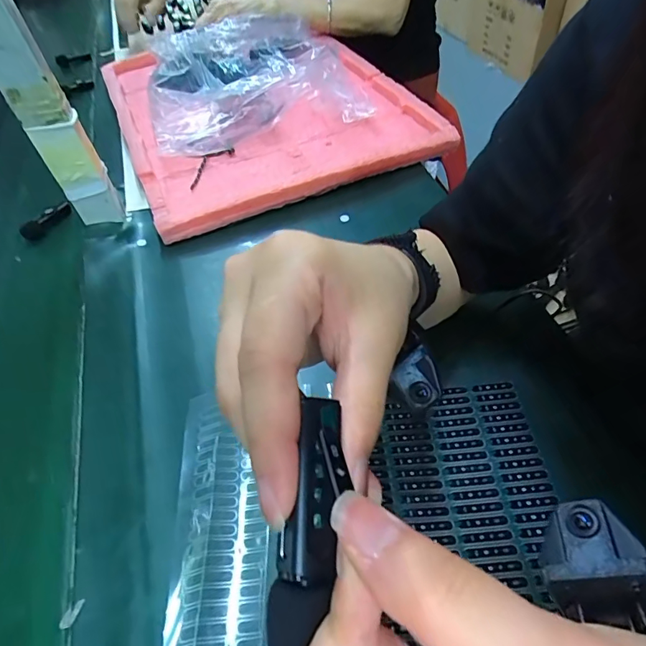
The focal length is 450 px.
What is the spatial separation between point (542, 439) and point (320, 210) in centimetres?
33.9

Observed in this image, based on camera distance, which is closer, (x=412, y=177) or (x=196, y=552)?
(x=196, y=552)

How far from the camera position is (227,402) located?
0.13 metres

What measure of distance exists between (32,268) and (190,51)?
40.7cm

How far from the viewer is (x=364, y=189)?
54.6cm

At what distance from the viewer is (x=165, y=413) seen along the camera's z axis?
37.1 cm

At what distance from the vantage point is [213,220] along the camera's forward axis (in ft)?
1.63

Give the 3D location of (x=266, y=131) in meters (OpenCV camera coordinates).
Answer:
(-0.073, -0.249, 0.588)

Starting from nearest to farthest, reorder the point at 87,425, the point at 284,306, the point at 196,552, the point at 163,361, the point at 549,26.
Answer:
the point at 284,306, the point at 196,552, the point at 87,425, the point at 163,361, the point at 549,26

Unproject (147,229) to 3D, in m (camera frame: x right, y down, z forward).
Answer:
(-0.202, -0.107, 0.521)

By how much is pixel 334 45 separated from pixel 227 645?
2.521 feet

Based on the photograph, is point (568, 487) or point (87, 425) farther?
point (87, 425)

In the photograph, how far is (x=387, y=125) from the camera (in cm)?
60.6

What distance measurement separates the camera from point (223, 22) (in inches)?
26.40

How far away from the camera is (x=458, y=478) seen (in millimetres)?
313

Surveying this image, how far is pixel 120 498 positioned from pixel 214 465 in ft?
0.25

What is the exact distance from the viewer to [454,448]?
32.7cm

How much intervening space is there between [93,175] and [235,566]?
409 millimetres

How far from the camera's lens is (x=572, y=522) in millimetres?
153

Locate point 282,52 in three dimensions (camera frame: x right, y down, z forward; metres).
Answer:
(-0.062, -0.421, 0.706)

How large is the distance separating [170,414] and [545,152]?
12.91 inches

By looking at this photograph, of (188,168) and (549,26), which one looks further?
(549,26)

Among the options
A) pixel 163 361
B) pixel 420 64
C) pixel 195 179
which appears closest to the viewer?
pixel 163 361
